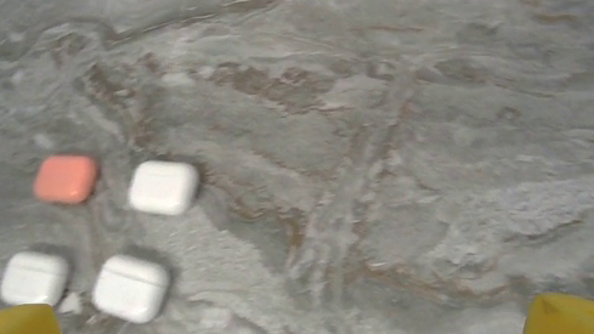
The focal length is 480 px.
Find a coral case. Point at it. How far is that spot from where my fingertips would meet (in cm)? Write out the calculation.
Where the fingertips would meet: pixel (292, 321), depth ~ 9.4 cm
Coral case: pixel (64, 180), depth ~ 42.5 cm
Forward = object depth - fingertip depth = 42.5 - 9.4 = 33.1 cm
Right of the fingertips ~ -20.2 cm
Down from the fingertips ~ -0.1 cm
Total distance = sqrt(forward**2 + right**2 + down**2) = sqrt(33.1**2 + (-20.2)**2 + (-0.1)**2) = 38.8 cm
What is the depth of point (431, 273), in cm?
31.2
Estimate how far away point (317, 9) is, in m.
0.44
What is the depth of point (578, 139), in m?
0.32
